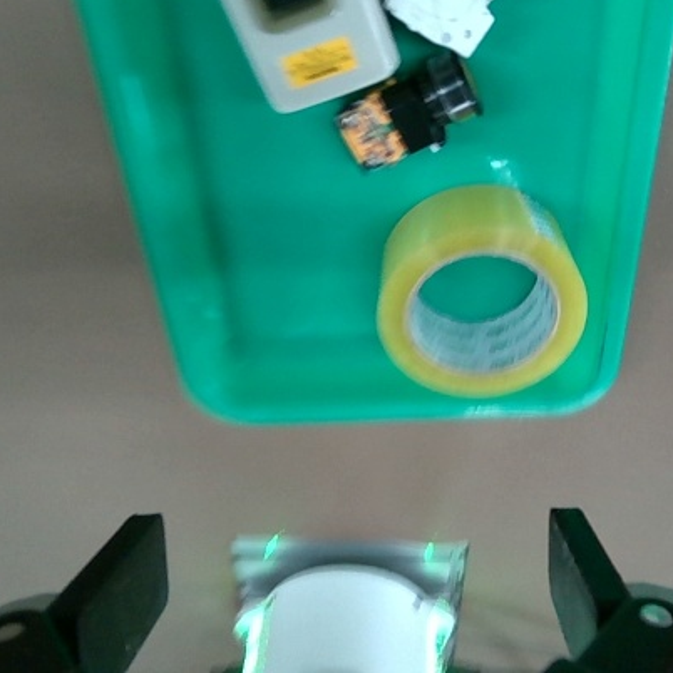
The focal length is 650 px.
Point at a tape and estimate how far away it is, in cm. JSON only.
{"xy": [494, 355], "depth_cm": 37.6}
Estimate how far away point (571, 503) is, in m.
0.496
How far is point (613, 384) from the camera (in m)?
0.433
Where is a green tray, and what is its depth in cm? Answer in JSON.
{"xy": [265, 228], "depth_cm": 36.8}
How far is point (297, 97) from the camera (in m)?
0.279
